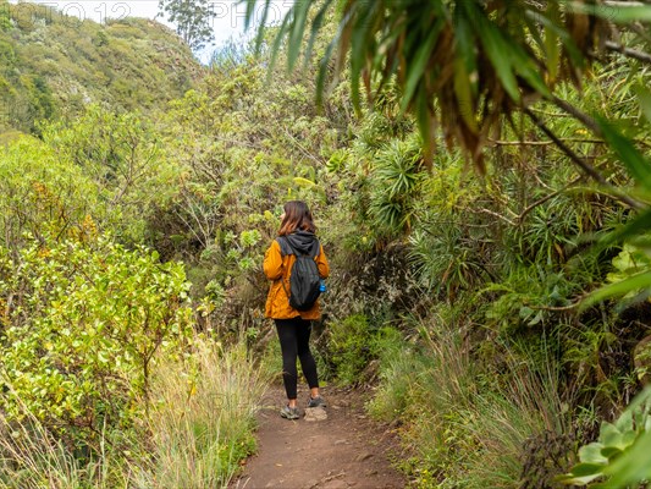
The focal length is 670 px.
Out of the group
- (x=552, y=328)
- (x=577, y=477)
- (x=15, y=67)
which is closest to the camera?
(x=577, y=477)

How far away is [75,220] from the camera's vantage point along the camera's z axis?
11.3 m

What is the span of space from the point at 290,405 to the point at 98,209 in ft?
22.6

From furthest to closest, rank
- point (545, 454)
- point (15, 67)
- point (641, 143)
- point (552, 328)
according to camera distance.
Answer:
point (15, 67) > point (552, 328) > point (545, 454) > point (641, 143)

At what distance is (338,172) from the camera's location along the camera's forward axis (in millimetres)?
9968

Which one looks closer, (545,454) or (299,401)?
(545,454)

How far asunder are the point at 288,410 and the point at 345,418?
634mm

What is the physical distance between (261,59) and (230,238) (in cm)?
454

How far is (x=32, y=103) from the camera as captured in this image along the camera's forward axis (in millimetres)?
37138

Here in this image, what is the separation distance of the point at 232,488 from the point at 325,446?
3.97ft

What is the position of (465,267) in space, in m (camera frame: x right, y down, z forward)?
(1.12, 0.18, 5.38)

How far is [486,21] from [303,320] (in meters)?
5.36

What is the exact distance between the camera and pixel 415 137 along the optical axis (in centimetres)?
590

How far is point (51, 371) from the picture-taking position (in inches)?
221

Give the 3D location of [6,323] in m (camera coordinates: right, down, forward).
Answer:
(-4.00, 0.99, 8.46)

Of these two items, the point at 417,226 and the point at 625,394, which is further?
the point at 417,226

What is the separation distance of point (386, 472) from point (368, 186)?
347cm

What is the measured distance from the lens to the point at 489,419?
4317 mm

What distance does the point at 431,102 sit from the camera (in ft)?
5.06

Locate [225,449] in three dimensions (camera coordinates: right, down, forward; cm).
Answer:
(-77, 156, 514)

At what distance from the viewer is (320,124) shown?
11.7 m

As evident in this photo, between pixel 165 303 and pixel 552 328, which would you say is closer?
pixel 552 328

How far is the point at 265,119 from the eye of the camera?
43.6ft
